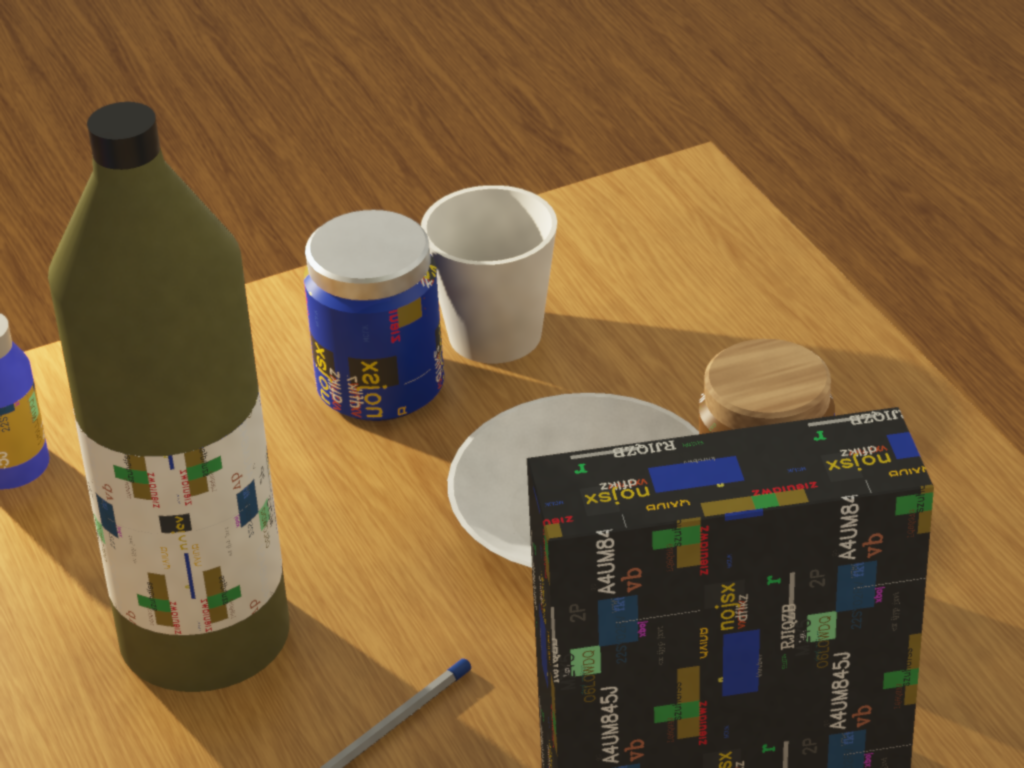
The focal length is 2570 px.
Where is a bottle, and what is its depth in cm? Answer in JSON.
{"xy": [169, 416], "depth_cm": 117.3}
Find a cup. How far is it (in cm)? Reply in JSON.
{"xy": [493, 292], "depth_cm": 143.7}
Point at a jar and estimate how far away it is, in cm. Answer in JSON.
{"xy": [374, 315], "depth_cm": 139.0}
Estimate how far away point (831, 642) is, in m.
1.121
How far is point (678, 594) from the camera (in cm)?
108.8
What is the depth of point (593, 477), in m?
1.086
